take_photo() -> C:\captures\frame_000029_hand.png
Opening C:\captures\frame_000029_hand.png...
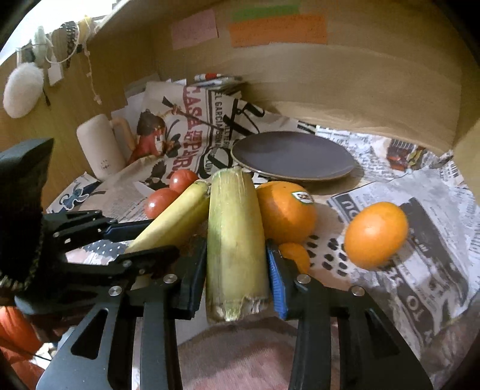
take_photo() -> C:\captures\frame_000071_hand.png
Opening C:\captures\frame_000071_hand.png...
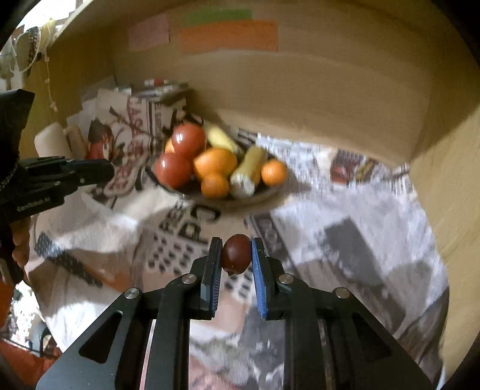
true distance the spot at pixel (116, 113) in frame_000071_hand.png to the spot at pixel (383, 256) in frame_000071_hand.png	522 millimeters
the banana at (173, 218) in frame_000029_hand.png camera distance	152 millimeters
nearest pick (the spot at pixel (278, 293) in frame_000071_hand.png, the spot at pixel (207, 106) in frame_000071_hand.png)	The spot at pixel (278, 293) in frame_000071_hand.png
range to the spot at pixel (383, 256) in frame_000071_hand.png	179 millimeters
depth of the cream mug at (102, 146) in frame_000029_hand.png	304 millimeters
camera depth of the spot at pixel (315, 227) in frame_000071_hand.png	221 millimeters
